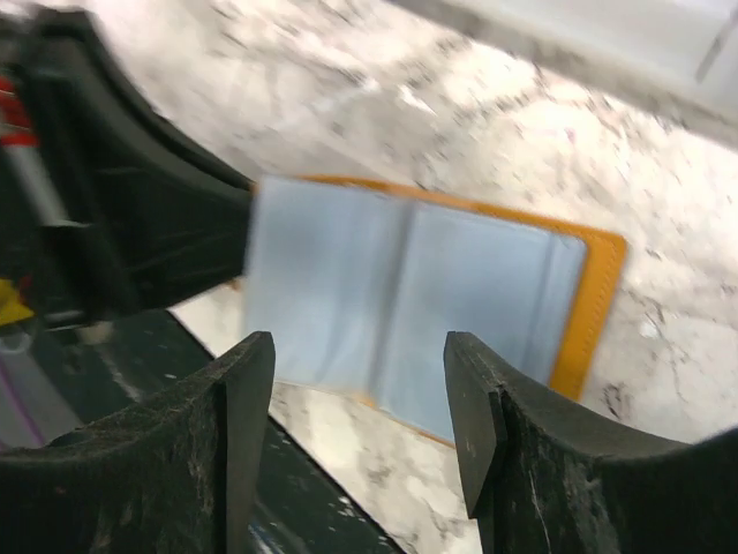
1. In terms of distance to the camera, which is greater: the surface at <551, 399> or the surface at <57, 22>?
the surface at <57, 22>
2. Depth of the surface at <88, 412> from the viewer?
35.6 cm
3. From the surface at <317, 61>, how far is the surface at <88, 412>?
29.0 cm
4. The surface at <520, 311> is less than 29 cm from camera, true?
yep
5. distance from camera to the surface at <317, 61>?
23.5 cm
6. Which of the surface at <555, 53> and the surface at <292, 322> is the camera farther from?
the surface at <292, 322>
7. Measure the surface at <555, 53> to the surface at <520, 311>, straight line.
9.6 cm
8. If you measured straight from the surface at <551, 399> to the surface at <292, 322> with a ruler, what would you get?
15.0 cm
